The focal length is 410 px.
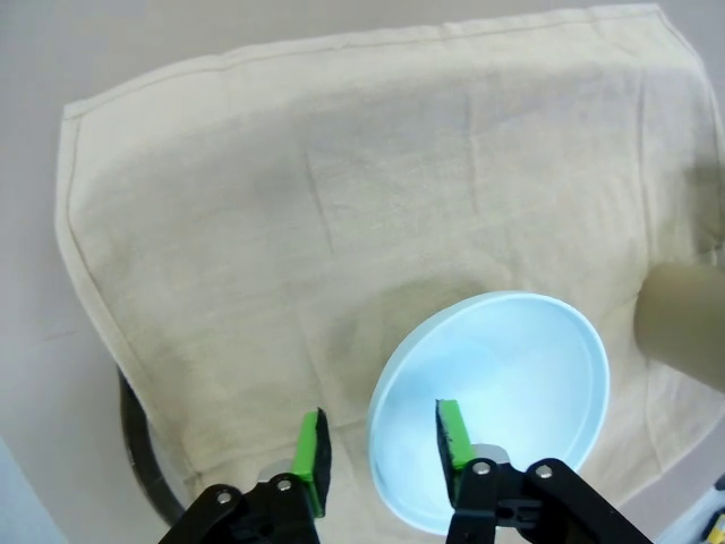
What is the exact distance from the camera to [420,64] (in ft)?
0.609

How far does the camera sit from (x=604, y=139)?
8.43 inches

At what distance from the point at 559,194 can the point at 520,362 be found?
101mm

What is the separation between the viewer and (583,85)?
0.215 m

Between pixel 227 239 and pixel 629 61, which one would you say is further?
pixel 629 61

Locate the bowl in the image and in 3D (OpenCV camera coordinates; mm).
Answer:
[499, 409], at (61, 56, 164)

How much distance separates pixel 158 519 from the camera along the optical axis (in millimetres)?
181

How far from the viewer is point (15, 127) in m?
0.137

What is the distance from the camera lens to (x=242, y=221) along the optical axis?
6.64 inches

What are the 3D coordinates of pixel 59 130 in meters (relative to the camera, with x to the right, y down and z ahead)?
(-0.137, -0.069, 0.145)

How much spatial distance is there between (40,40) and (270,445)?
9.32 inches

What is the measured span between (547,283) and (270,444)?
0.168m

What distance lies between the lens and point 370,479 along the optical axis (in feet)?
0.664

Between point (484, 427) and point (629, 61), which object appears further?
point (629, 61)

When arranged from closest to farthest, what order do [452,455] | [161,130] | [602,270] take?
1. [452,455]
2. [161,130]
3. [602,270]

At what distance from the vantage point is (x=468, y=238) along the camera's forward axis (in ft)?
0.624

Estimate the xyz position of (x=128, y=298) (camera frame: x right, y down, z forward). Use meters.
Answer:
(-0.101, 0.008, 0.164)

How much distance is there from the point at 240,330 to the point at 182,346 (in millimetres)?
28
